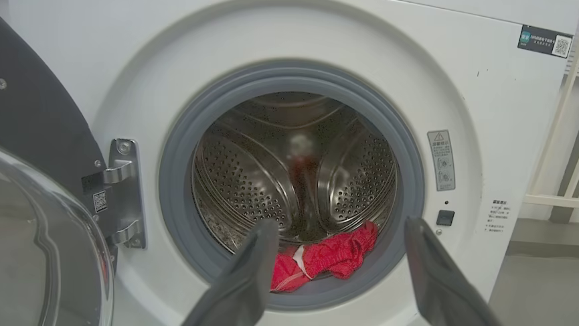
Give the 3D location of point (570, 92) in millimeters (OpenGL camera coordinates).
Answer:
(1152, 304, -1189)

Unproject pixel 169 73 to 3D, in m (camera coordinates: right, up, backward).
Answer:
(-0.128, 0.095, -0.384)

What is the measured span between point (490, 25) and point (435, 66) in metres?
0.070

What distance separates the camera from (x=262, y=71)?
1.229ft

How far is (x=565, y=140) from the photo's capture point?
4.272 ft

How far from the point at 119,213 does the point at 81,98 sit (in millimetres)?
131

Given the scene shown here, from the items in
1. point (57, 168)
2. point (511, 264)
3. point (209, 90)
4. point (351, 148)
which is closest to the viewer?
point (57, 168)

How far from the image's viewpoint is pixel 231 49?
37.3 cm

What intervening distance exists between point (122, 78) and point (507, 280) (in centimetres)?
131.2

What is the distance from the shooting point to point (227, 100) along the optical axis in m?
0.383

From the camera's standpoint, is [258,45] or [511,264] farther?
[511,264]

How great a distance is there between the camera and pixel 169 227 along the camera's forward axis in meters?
0.427

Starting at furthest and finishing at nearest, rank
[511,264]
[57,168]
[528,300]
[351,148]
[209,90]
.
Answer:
1. [511,264]
2. [528,300]
3. [351,148]
4. [209,90]
5. [57,168]

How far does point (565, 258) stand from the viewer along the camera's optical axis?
48.77 inches

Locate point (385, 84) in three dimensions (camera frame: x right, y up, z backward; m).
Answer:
(0.110, 0.089, -0.371)

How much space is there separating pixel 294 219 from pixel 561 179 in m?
1.388

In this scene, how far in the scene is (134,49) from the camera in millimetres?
363

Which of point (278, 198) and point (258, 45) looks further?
point (278, 198)

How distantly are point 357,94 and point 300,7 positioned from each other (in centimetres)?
10.6

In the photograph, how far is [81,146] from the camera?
1.111ft

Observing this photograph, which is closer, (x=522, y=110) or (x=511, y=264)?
(x=522, y=110)

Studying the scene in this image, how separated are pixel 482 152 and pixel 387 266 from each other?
0.647ft

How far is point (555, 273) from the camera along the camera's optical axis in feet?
3.663
